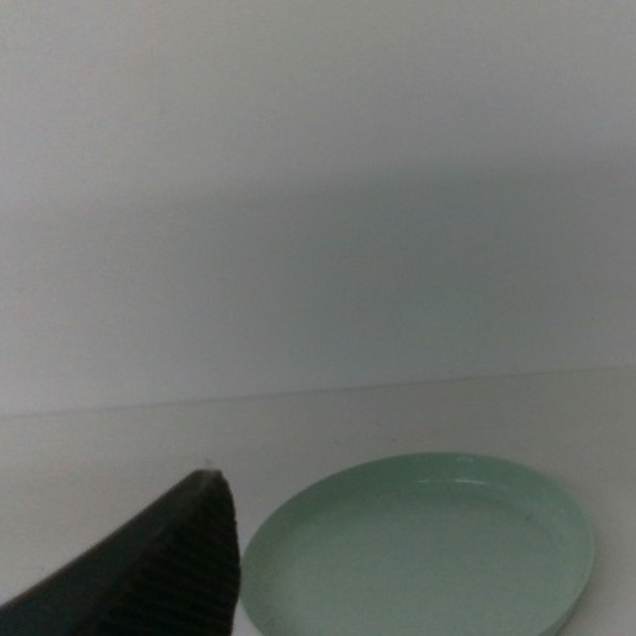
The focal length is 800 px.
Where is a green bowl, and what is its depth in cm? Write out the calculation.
Location: (430, 545)
Edge pixels: (249, 544), (592, 544)
Span in the image = 592 - 249 = 343 px
Physical span ≈ 19.2 cm
Distance from the camera = focal length · physical span / span in the image = 800 · 19.2 / 343 = 44.8 cm
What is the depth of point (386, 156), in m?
0.612
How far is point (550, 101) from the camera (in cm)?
59.6
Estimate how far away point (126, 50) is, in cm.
58.6
